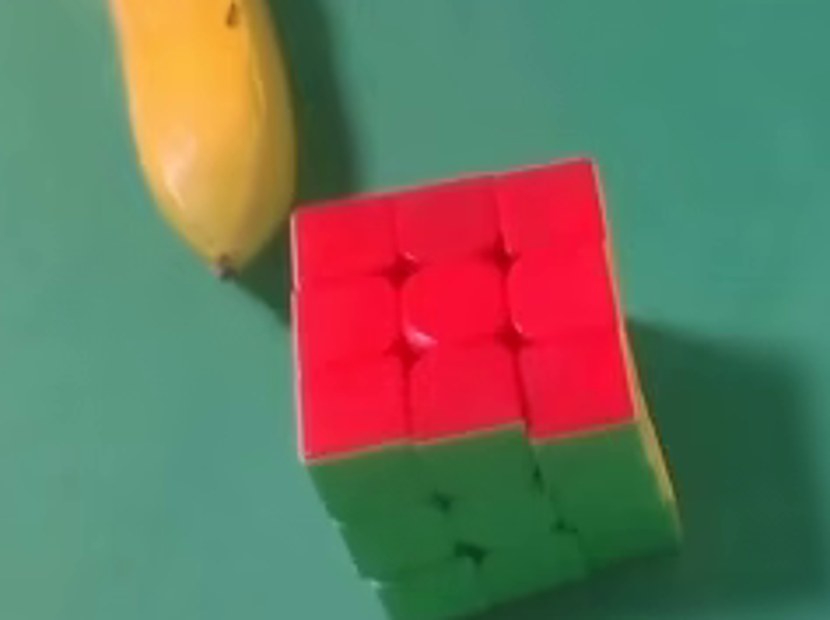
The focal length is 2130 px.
The cube at (x=481, y=453) width?
5.8 centimetres
What's the depth of the cube at (x=481, y=453) in this frame?
37.0 centimetres
